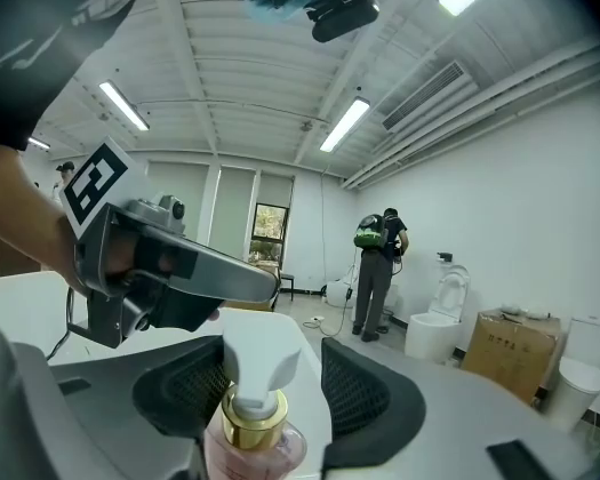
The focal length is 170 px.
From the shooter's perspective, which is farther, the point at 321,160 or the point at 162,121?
the point at 321,160

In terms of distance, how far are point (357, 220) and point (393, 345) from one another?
3.004 m

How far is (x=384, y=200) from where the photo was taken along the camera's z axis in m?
3.258

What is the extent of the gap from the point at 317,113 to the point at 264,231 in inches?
100.95

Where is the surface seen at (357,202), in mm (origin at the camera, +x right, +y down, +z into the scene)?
(1423, -927, 4228)

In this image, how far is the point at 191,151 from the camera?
10.783ft

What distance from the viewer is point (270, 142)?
10.608 feet

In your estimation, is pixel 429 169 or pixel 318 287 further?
pixel 318 287

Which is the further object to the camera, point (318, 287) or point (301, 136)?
point (318, 287)

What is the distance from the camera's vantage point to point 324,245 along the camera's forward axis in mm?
4028

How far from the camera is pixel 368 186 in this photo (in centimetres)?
383.2

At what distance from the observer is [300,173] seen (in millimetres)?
3981

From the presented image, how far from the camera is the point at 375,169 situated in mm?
3043

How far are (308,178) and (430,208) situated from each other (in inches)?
104.05

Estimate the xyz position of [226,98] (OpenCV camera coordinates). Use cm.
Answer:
(-100.9, -213.7, 205.0)

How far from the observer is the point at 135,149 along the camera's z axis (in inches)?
106.16

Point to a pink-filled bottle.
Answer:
(254,462)

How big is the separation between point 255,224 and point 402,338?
347.8cm
